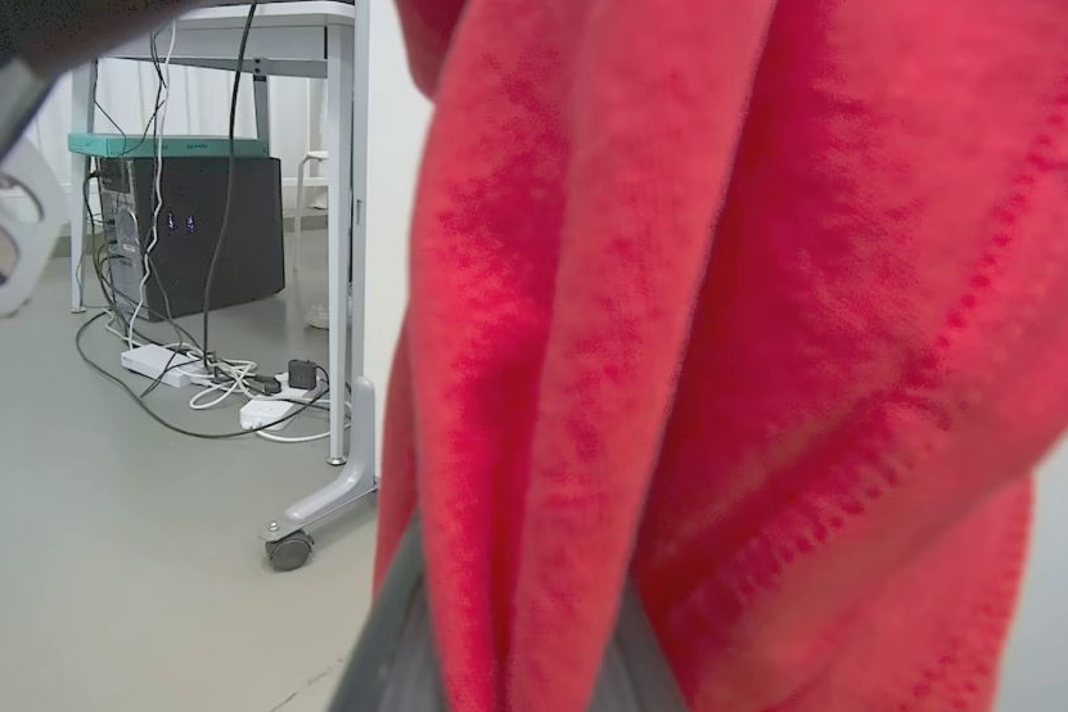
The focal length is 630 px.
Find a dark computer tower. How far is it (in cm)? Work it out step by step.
Location: (247, 279)
Edges: (107, 241), (281, 225)
Size in pixels = √((281 − 107)² + (241 − 225)²) = 175 px
Actual size ≈ 58.2 cm
Depth = focal length × actual size ÷ size in pixels = 630 × 58.2 ÷ 175 = 209.5 cm
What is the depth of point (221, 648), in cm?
77.9
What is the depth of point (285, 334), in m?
1.943
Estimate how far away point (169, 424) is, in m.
1.304
